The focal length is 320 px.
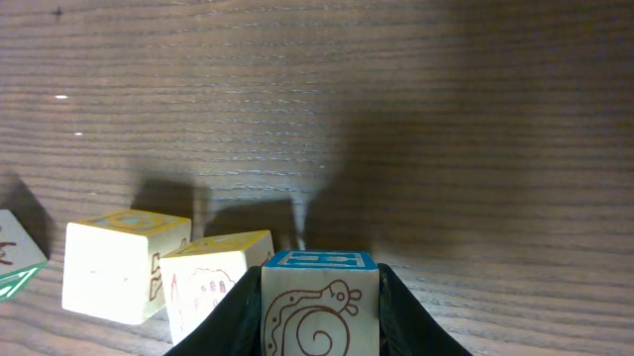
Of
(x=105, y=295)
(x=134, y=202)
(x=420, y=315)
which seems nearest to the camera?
(x=420, y=315)

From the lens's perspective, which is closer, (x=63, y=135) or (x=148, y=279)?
(x=148, y=279)

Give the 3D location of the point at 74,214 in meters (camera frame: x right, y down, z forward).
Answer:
(-0.105, 0.016, 0.139)

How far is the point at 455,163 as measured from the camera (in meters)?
0.113

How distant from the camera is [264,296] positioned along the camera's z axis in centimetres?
8.0

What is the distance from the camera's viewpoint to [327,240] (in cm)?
12.2

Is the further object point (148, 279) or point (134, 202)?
point (134, 202)

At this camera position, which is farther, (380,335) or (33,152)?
(33,152)

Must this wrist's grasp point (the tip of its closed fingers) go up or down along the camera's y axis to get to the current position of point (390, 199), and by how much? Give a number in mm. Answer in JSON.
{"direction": "up", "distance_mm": 27}

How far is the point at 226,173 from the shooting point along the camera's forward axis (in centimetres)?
12.7

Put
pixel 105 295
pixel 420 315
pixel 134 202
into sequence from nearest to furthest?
pixel 420 315, pixel 105 295, pixel 134 202

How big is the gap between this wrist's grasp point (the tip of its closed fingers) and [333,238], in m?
0.030

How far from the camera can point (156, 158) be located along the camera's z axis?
0.132m

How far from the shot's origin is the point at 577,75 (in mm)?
106

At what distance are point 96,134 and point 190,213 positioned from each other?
54mm

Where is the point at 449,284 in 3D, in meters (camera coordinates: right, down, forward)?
(0.049, 0.039, 0.116)

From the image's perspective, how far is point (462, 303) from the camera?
0.378ft

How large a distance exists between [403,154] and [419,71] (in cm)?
3.0

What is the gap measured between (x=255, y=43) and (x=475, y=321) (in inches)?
5.19

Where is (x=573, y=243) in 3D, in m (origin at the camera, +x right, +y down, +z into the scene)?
(0.088, 0.023, 0.109)

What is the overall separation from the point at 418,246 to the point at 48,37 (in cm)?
17.6

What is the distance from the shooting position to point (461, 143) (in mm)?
113

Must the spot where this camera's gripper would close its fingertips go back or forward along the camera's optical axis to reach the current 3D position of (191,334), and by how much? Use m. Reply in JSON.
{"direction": "back", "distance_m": 0.036}

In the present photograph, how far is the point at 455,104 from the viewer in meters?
0.112

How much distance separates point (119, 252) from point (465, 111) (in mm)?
127

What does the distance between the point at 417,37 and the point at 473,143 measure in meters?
0.043

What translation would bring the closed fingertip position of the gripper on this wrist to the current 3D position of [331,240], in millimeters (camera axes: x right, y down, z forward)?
(7, -11, 27)
